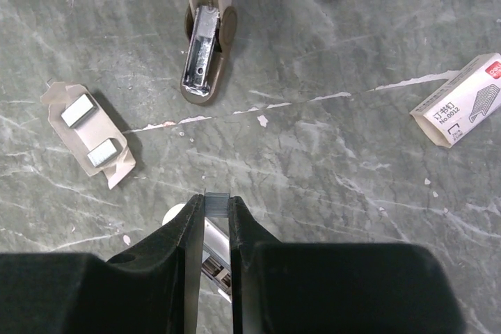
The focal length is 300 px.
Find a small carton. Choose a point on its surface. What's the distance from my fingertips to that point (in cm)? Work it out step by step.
Where the fingertips would meet: at (217, 203), depth ≈ 14.9 cm
Small carton: at (472, 93), depth ≈ 18.0 cm
Forward = object depth - fingertip depth = 18.0 - 14.9 = 3.1 cm
Right of the fingertips ≈ 15.3 cm
Down from the fingertips ≈ -6.2 cm
Total distance = sqrt(forward^2 + right^2 + down^2) = sqrt(3.1^2 + 15.3^2 + (-6.2)^2) = 16.8 cm
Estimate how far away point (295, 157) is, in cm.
21.8
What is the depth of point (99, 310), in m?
0.036
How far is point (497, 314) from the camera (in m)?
0.213
